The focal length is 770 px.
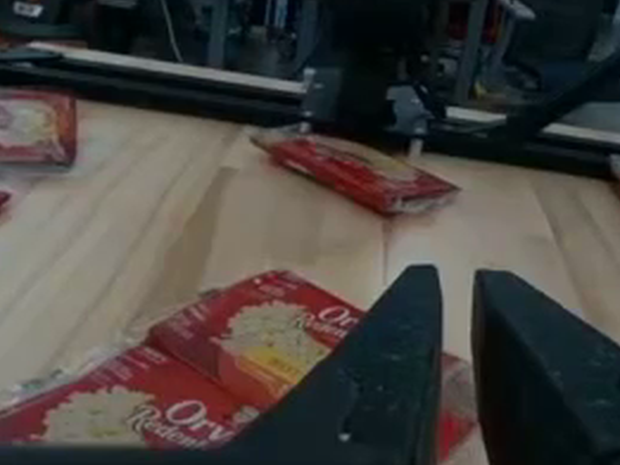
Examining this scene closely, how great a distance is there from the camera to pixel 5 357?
0.388m

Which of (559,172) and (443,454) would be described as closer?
(443,454)

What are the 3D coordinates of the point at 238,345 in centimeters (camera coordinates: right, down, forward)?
(-3.3, 5.4, 38.3)

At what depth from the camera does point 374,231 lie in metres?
0.579

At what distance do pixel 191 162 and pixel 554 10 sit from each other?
261.0 centimetres

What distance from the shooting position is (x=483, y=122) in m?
0.801

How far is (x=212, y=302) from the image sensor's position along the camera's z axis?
0.414 meters

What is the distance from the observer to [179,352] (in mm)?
389

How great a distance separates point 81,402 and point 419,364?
312 mm

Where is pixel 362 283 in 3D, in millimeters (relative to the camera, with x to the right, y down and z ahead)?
(35, 33, 503)

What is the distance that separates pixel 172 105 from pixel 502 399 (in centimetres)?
72.0

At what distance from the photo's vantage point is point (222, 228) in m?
0.544

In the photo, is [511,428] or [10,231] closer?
[511,428]

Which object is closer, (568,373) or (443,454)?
(568,373)

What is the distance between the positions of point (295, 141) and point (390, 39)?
133 mm

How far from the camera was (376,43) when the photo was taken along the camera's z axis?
2.341ft

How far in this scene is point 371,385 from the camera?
71mm

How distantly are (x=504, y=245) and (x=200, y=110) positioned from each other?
0.347 m

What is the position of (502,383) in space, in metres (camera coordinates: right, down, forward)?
(0.023, 0.018, 0.091)

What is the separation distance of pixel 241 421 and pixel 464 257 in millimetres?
258

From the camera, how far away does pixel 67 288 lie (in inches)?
17.75

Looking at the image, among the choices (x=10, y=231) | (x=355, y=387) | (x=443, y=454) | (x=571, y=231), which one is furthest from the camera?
(x=571, y=231)

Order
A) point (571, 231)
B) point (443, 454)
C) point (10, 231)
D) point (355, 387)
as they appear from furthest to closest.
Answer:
point (571, 231)
point (10, 231)
point (443, 454)
point (355, 387)
